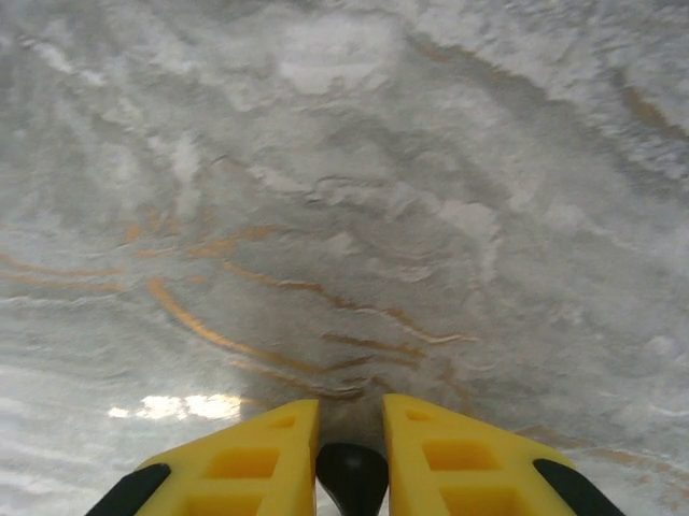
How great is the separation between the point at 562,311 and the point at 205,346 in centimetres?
7.8

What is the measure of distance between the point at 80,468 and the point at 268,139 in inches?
3.48

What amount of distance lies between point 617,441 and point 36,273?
0.135 meters

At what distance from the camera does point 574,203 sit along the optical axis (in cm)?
8.7

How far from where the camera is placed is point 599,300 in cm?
9.0

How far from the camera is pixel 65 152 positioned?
0.086 meters

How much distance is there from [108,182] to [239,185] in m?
0.027

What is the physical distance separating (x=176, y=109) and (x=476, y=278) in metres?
0.071

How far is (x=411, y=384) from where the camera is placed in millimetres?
94

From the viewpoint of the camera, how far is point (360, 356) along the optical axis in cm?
9.3

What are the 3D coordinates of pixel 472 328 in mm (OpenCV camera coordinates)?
(27, 15, 91)

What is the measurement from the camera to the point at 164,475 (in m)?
0.061

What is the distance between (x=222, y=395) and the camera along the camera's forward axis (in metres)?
0.095

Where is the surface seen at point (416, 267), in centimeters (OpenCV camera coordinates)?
(1.5, 0.2, 8.9)

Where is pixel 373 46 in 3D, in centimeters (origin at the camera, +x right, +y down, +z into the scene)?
(0.5, -4.1, 8.2)

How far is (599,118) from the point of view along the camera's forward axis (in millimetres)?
84

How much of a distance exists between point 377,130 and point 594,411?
0.259 feet

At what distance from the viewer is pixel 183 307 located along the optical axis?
0.299 feet

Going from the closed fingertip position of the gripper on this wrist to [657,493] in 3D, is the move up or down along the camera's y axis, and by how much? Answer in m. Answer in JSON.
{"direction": "down", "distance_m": 0.020}

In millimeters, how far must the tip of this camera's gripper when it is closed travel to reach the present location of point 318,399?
8

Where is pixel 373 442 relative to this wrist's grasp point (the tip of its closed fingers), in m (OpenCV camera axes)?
(0.005, 0.007, 0.003)

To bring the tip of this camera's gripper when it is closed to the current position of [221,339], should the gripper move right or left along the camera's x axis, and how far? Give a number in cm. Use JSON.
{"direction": "left", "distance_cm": 2.8}
